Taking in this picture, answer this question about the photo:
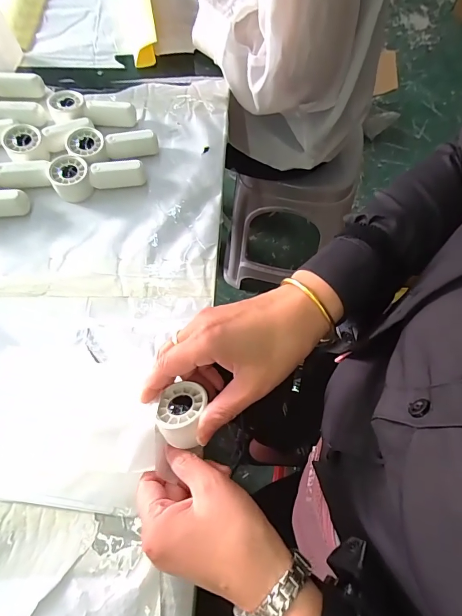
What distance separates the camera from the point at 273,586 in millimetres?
228

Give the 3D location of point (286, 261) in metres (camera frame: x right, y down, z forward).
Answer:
(0.185, -0.157, 1.256)

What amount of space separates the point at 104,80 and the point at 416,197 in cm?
50.5

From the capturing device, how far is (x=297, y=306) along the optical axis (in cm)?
28.1

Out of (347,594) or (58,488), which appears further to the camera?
(58,488)

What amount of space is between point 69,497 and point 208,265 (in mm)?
263

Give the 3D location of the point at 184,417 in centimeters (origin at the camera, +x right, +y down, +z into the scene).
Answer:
(-3.7, 8.7, 29.9)

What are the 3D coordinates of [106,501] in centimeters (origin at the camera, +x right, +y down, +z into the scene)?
(-10.8, 16.8, 32.6)

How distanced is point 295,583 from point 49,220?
44.1cm

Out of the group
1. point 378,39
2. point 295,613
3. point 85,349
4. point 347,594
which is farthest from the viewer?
point 378,39

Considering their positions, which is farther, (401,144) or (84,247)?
(401,144)

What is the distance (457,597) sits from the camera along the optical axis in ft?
0.49

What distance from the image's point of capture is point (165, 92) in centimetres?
55.8

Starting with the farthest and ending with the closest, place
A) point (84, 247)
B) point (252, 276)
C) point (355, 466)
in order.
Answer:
point (252, 276), point (84, 247), point (355, 466)

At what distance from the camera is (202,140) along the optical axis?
0.50 metres

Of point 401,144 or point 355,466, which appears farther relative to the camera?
point 401,144

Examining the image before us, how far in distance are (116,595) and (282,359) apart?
232 millimetres

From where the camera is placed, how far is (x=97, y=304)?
409 mm

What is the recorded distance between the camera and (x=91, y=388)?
0.37 m

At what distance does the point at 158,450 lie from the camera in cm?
30.9

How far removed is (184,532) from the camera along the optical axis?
0.25m

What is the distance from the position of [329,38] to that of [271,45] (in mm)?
92

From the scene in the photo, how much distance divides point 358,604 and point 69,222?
1.508 ft
